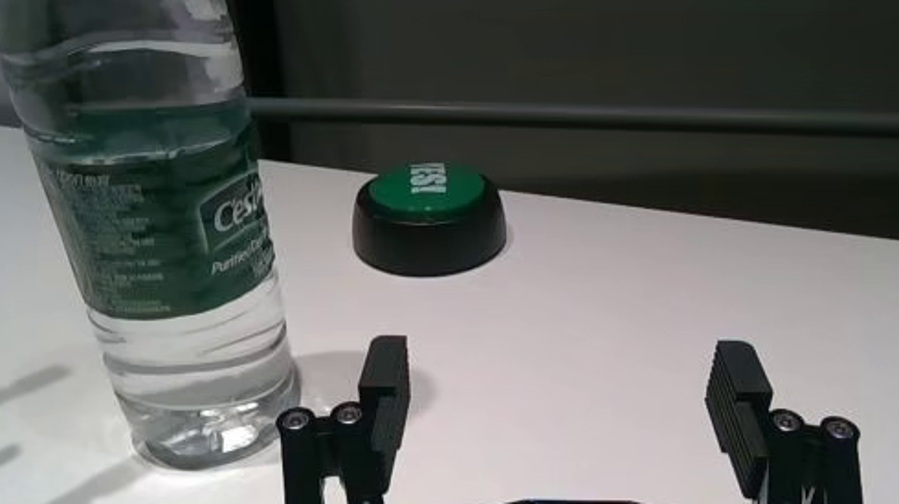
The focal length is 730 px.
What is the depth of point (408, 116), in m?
0.744
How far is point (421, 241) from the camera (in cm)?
37.3
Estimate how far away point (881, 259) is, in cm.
39.8
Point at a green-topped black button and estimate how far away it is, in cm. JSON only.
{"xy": [428, 220], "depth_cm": 37.1}
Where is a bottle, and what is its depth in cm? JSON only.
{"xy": [114, 37], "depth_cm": 18.9}
